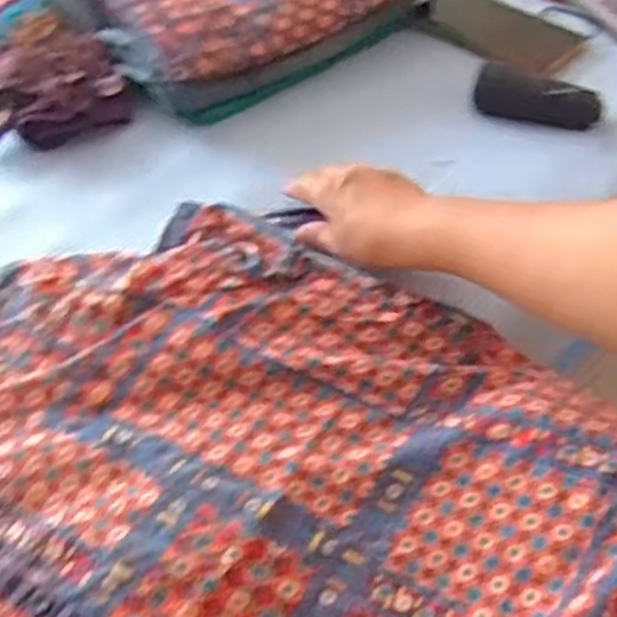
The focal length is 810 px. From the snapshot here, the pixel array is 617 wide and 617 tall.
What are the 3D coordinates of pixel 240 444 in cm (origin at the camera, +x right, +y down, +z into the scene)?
(-4.0, 8.0, 47.9)

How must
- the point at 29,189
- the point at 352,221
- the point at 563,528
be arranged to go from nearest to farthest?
the point at 563,528
the point at 352,221
the point at 29,189

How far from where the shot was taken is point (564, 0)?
0.819 m

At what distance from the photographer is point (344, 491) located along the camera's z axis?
18.16 inches

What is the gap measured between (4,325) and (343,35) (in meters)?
0.406

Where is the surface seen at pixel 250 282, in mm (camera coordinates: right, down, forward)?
(-38, -17, 541)

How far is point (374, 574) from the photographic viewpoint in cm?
44.1

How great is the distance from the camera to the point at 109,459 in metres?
0.474

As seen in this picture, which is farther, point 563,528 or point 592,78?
point 592,78

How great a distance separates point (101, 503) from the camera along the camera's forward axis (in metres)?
0.457

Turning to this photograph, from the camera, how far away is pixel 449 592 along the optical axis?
1.414 feet

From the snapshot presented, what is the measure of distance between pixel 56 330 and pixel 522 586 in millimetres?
332

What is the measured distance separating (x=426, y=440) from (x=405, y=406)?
3.1 cm

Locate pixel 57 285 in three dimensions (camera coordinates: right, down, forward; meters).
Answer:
(-0.173, -0.016, 0.562)

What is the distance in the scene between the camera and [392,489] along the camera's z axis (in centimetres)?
46.3

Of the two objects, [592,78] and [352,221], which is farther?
[592,78]

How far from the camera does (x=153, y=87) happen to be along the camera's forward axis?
70.6 centimetres

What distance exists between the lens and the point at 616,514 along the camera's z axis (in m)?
0.426

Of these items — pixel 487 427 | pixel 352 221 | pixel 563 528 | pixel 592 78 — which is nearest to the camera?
pixel 563 528

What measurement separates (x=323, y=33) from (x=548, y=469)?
0.462m

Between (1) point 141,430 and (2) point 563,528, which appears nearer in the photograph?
(2) point 563,528

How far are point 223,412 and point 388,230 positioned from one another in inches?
6.05

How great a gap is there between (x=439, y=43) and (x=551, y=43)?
0.357ft
